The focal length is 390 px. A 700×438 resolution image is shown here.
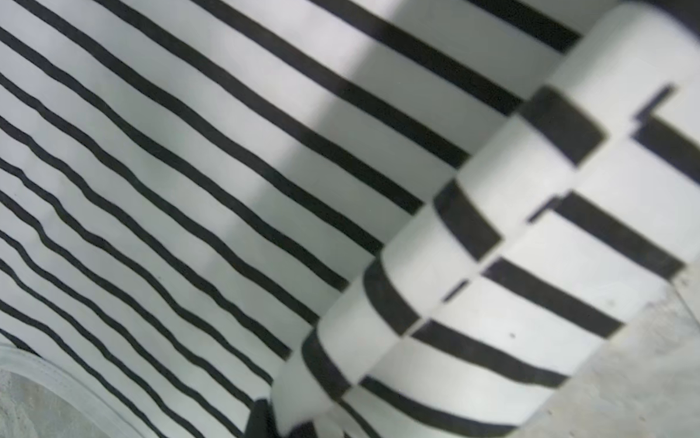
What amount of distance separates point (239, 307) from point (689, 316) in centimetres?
13.8

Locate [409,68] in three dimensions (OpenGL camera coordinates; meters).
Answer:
(0.015, 0.039, -0.110)

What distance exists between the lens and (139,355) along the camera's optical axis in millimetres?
178

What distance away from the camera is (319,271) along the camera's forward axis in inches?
5.61

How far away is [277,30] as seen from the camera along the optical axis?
113 mm

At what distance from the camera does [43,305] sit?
18.4 centimetres

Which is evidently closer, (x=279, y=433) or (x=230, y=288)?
(x=279, y=433)

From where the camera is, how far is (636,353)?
134 mm

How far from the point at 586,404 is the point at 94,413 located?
22.0 cm

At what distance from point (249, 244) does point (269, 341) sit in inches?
1.54

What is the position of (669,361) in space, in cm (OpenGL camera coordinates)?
(8.8, -3.7, -13.3)

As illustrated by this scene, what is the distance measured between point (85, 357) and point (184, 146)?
132 millimetres

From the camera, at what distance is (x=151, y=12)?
0.120 m

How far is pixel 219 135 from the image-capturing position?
131mm

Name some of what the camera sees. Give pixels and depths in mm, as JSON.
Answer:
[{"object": "striped cloth", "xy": [146, 106], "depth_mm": 134}]

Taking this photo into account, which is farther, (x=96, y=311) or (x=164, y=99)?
(x=96, y=311)

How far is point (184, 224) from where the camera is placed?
149 millimetres
